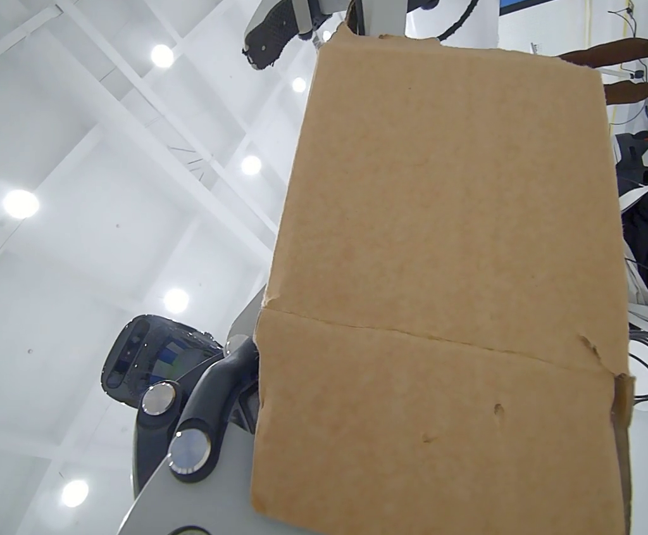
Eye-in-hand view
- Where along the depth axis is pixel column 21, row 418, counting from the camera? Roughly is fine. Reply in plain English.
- I'd say 2.7 meters.
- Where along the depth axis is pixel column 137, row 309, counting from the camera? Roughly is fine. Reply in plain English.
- I'd say 3.3 meters.
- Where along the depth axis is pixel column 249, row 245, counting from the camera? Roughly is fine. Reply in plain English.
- I'd say 3.7 meters.
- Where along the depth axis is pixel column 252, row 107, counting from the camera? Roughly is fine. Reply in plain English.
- I'd say 4.0 meters.
